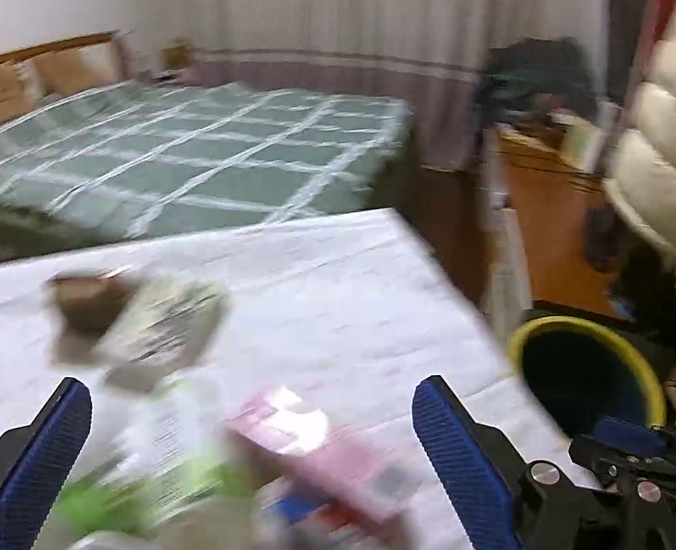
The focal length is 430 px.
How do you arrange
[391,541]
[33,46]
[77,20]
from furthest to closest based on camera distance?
[77,20], [33,46], [391,541]

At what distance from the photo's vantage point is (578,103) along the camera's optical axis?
186.9 centimetres

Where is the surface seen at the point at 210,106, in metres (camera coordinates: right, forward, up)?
(-0.619, 1.986, 0.862)

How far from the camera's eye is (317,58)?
2943mm

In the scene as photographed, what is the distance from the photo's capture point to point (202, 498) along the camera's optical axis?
0.178 meters

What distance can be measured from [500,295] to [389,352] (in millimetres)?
834

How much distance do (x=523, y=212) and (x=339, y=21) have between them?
234.9cm

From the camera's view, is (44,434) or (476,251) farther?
(476,251)

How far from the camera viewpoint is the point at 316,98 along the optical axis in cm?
217.5

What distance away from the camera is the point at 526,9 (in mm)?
2425

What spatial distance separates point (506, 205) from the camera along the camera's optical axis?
4.292ft

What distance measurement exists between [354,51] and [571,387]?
115.00 inches

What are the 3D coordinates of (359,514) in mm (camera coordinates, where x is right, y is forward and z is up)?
(18, 220, -137)

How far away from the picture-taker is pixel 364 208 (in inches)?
46.66

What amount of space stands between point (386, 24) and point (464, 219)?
4.916 ft

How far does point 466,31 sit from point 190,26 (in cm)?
219.5

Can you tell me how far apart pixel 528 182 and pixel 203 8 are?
292.4cm

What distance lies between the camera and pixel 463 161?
3.013 m

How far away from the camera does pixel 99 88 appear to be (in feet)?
6.961

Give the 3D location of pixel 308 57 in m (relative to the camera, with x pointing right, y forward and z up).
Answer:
(-0.164, 2.948, 1.638)

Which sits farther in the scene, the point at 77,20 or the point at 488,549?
the point at 77,20

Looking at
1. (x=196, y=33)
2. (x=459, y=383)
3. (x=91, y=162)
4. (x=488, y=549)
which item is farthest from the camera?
(x=196, y=33)

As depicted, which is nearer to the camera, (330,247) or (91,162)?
(330,247)
